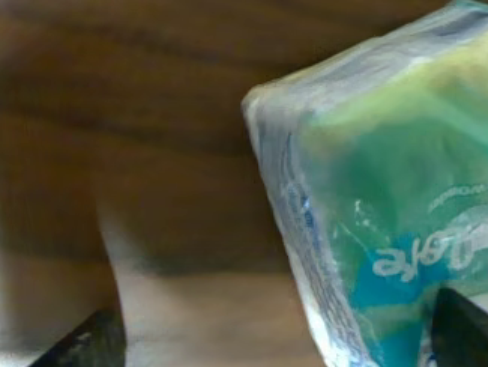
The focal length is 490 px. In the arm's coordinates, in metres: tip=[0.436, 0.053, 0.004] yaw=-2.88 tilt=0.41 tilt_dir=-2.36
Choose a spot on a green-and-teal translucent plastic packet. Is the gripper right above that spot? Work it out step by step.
Green-and-teal translucent plastic packet: pixel (430, 197)
Spot straight below the gripper: (239, 311)
Error right in the image: about 0.020 m
Error up in the image: about 0.033 m
Image right, in the arm's axes = (cos(yaw), sin(yaw)) = (cos(-2.88), sin(-2.88)) = (-0.966, -0.259)
Image up, in the arm's axes = (-sin(yaw), cos(yaw)) = (0.259, -0.966)
Move = error right * image right + error up * image up = 0.020 * (-0.966, -0.259) + 0.033 * (0.259, -0.966) = (-0.011, -0.037) m
Goal = tip + move = (0.436, 0.053) + (-0.011, -0.037) = (0.425, 0.016) m
Distance to move = sqrt((-0.011)^2 + (-0.037)^2) = 0.039 m
Lined up (within 0.02 m)? 0.039 >= 0.02, so no
